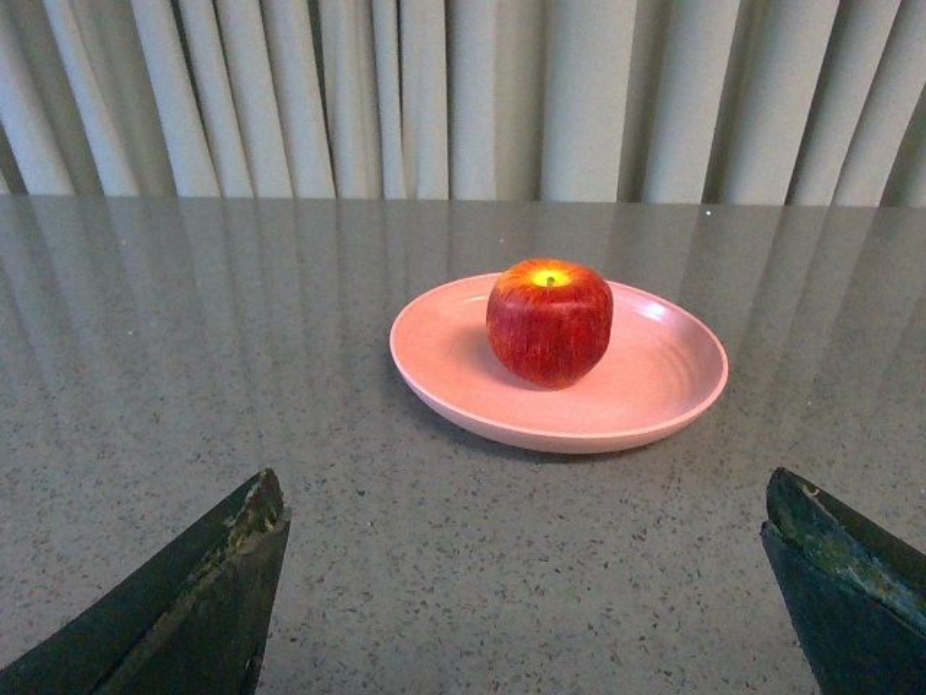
What is the distance between the camera and the plate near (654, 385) in centimetres? Round it. Digits only.
=> 34
In which lateral direction, left or right, does the plate sit relative to the gripper?
=> right
Left/right offset of the apple with respect to the end effector in centimetres? Round it.
=> right 4
Report the distance the apple lies ahead of the fingertips along the gripper's heading. [centimetres] Round it. Digits only.
=> 19
